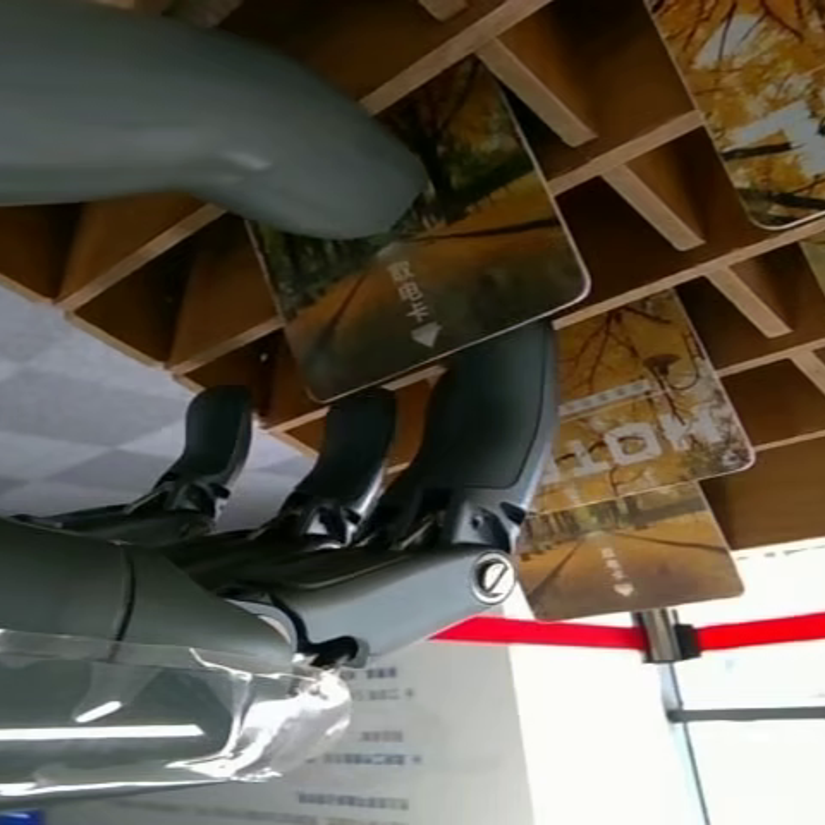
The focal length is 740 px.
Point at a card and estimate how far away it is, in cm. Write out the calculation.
Pixel: (396, 296)
Opposite edges: (272, 291), (539, 173)
Apparent size = √((539 − 272)² + (291 − 173)²) = 292 px
Physical size ≈ 4.7 cm
Distance = focal length × physical size / apparent size = 740 × 4.7 / 292 = 11.9 cm
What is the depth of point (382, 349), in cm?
11.8
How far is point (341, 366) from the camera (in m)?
0.121
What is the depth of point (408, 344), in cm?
11.5
